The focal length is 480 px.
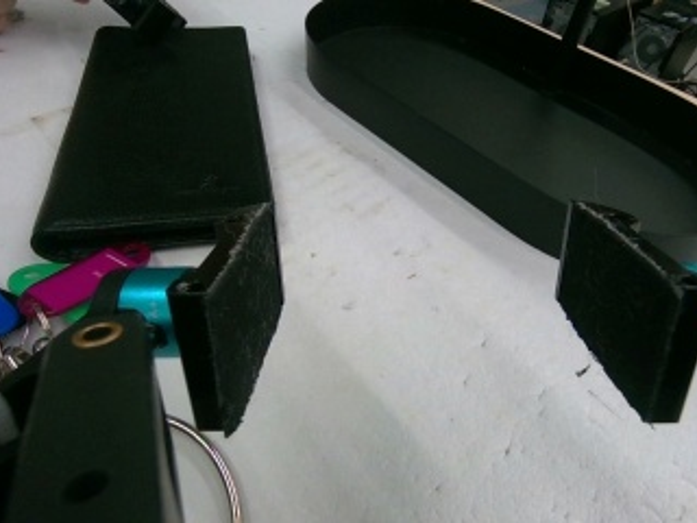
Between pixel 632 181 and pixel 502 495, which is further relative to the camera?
pixel 632 181

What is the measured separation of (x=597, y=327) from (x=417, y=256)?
0.406ft

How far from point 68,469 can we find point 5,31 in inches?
15.41

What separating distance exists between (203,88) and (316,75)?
0.231 ft

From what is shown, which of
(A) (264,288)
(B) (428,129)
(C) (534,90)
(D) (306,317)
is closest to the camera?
(A) (264,288)

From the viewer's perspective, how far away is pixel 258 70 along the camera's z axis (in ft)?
1.052

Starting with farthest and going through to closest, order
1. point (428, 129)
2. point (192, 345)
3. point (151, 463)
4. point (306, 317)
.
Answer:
1. point (428, 129)
2. point (306, 317)
3. point (192, 345)
4. point (151, 463)

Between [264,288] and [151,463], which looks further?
[264,288]

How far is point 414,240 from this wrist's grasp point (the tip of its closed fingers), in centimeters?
11.2

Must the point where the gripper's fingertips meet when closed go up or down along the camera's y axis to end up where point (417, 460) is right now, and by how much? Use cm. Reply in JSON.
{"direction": "down", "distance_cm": 5.9}

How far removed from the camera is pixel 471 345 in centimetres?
18.4

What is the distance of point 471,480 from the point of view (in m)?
0.149

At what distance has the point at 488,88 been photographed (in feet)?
1.067

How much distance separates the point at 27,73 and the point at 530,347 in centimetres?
32.8

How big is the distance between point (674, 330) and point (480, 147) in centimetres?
22.1

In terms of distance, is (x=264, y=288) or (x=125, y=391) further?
(x=264, y=288)

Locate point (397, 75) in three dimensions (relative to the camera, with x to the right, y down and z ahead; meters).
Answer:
(0.035, -0.131, 0.330)

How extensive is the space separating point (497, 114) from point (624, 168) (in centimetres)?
8.5

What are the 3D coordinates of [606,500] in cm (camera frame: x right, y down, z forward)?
(8.3, 7.7, 14.6)

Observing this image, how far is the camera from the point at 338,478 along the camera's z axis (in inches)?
5.86

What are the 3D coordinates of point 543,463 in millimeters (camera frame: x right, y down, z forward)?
(65, 68, 154)

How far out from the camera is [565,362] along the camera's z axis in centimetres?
18.0

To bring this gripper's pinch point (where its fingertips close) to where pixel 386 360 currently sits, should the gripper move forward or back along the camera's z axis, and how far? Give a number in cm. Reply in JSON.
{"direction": "forward", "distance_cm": 6.6}

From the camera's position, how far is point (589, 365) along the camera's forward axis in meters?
0.180

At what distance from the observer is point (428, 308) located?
195 mm

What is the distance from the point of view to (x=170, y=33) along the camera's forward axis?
1.032 feet

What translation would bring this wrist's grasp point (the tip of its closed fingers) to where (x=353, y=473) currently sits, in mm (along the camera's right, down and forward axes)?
(-15, 61, 38)
